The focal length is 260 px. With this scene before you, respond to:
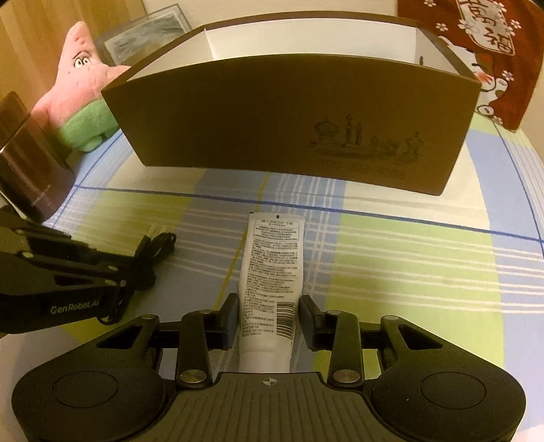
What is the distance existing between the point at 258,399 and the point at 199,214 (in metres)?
0.21

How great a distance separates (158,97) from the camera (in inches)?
7.96

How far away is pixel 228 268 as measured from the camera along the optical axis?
0.20 m

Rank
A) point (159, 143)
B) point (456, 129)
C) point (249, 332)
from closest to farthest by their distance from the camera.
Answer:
point (249, 332) < point (456, 129) < point (159, 143)

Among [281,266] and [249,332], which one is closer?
[249,332]

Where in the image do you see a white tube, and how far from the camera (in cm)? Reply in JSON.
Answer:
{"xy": [272, 269], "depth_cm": 15.3}

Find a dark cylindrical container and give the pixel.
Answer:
[25, 157]

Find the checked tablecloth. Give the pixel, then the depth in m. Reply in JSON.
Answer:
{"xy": [410, 262], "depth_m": 0.177}

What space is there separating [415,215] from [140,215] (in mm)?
267

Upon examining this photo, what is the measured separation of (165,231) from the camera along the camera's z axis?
233mm

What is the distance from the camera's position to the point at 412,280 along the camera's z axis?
168 mm

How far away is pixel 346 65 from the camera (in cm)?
14.3

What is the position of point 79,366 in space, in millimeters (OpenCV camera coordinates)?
(-51, 38, 47)

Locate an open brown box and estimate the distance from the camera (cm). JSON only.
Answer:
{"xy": [291, 115], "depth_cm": 19.0}

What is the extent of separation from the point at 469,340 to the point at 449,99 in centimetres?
16.8

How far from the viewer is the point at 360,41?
0.30m

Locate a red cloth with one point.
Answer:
[487,42]

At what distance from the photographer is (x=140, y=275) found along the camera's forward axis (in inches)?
7.19

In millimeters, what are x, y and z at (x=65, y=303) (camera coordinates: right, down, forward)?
(-104, 40, 97)

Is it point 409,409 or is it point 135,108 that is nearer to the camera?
point 409,409

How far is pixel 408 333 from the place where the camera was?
2.96 inches

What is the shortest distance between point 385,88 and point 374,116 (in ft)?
0.08
